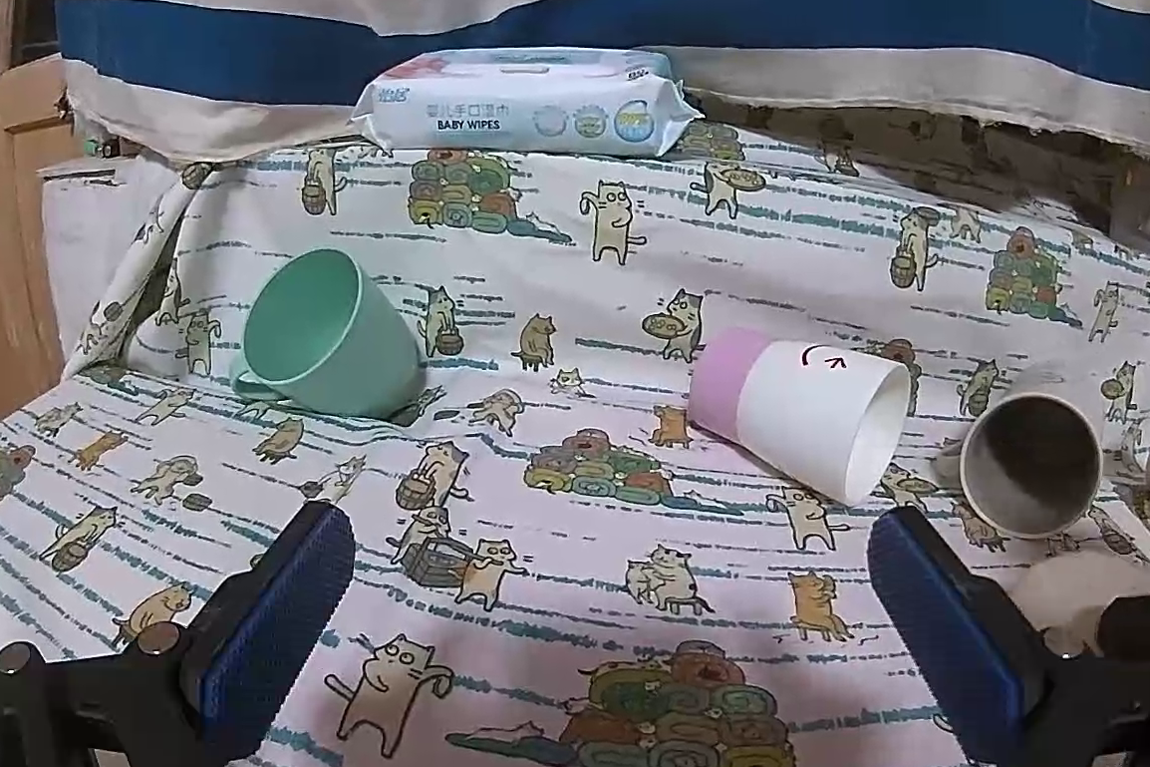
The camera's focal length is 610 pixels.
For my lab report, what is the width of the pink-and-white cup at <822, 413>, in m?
0.067 metres
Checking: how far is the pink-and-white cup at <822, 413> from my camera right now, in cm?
27.7 centimetres
